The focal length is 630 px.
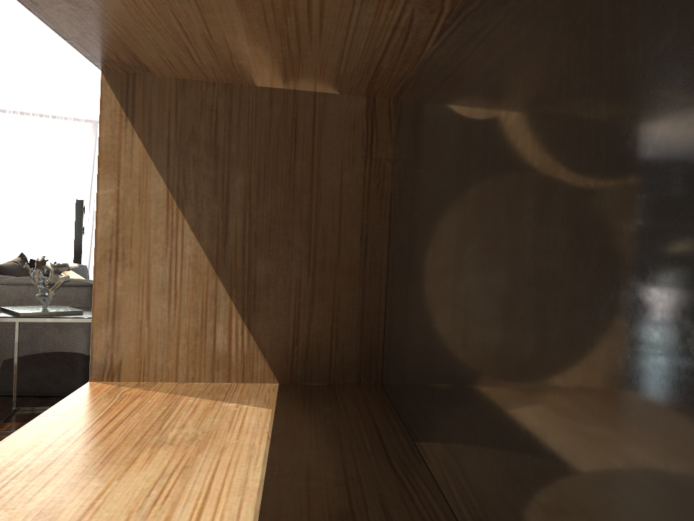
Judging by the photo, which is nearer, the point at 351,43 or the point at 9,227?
the point at 351,43

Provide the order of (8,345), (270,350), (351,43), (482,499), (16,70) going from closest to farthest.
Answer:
1. (482,499)
2. (351,43)
3. (270,350)
4. (8,345)
5. (16,70)

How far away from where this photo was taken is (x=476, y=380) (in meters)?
0.30

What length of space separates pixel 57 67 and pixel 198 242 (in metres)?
6.54

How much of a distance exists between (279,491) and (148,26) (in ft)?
1.06

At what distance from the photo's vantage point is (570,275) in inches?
7.8

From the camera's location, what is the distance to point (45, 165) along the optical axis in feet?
29.7

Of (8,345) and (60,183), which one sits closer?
(8,345)

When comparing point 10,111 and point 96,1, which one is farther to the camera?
point 10,111

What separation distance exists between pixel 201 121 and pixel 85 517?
38 cm

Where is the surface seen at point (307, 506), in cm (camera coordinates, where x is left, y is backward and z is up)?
(2, -34, -13)

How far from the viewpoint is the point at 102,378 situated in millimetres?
615

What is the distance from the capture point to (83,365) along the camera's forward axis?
12.7 feet

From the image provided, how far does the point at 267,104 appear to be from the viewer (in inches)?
24.3

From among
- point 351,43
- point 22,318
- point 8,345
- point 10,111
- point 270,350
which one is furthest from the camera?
point 10,111

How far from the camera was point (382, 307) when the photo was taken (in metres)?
0.63

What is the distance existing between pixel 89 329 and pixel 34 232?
5.93 m

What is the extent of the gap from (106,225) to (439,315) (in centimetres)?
36

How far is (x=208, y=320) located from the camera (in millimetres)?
619

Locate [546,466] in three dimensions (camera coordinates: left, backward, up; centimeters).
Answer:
(-7, -21, -7)

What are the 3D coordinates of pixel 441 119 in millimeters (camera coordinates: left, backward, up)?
(-61, -404, 91)

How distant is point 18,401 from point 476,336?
13.4ft

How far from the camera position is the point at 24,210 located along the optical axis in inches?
356
